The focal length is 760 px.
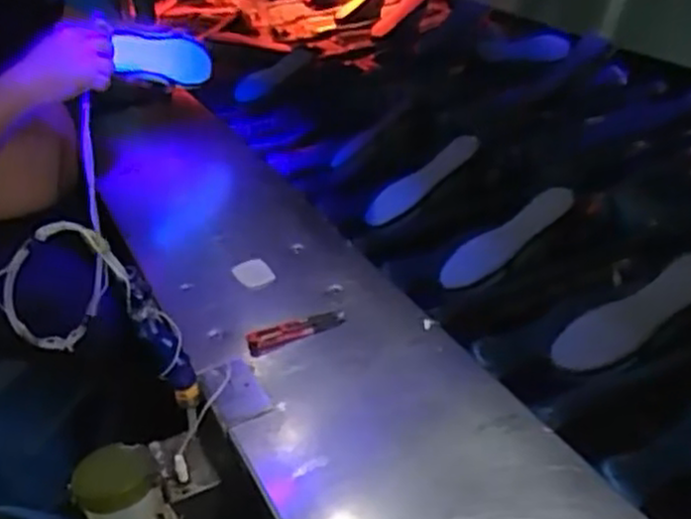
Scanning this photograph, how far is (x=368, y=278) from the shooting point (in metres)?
0.83

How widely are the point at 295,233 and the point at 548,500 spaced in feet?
1.64

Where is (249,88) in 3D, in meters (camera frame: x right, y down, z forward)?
(-0.181, -0.319, 1.439)

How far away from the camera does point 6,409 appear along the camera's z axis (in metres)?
1.30

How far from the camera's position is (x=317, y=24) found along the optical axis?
1.86 metres

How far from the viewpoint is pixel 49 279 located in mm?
1058

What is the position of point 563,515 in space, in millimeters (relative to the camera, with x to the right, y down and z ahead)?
(160, 187, 550)

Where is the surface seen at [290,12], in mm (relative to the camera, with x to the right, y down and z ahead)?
(-136, -614, 1921)

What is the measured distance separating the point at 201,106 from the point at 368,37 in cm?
51.8

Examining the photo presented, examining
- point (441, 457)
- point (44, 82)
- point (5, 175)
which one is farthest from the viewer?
point (5, 175)

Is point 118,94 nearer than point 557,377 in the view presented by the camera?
No

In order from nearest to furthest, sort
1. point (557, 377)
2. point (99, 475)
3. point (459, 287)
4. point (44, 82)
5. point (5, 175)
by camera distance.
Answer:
point (99, 475)
point (557, 377)
point (459, 287)
point (44, 82)
point (5, 175)

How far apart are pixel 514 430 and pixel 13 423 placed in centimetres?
100.3

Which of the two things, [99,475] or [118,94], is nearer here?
[99,475]

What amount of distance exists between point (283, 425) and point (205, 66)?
72.1 cm

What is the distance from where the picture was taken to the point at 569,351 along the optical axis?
77.4 cm

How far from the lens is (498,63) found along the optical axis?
57.45 inches

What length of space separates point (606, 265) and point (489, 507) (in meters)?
0.46

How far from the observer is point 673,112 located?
1.27 meters

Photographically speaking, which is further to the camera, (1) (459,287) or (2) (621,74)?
(2) (621,74)

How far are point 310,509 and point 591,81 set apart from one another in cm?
104.3

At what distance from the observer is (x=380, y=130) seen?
4.097 feet

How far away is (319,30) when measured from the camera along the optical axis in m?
1.84
